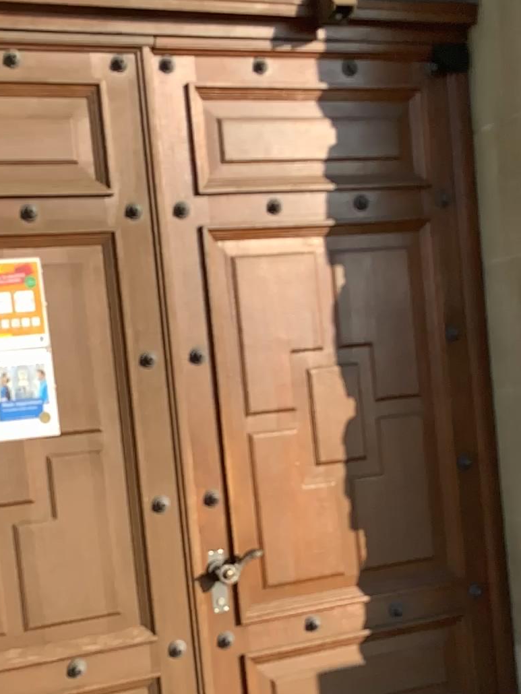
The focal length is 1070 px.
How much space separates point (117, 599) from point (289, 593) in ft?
2.18

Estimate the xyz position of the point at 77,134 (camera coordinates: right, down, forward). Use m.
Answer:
(-0.63, -0.73, 3.70)

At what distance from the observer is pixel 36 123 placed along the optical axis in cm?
365

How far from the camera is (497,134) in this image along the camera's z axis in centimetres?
420

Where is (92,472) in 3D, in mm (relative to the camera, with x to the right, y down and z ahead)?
(-580, 433, 3643)

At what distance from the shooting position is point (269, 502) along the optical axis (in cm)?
391

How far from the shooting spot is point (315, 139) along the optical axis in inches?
160

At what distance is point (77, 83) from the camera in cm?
371

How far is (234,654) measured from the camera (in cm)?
381

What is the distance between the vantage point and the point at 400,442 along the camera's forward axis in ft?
13.7

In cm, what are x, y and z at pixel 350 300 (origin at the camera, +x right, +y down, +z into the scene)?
(34, -17, 410)

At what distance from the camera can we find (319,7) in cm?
402

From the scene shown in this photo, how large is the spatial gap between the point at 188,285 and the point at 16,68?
927mm

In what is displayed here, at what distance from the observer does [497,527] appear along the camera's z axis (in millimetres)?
4292
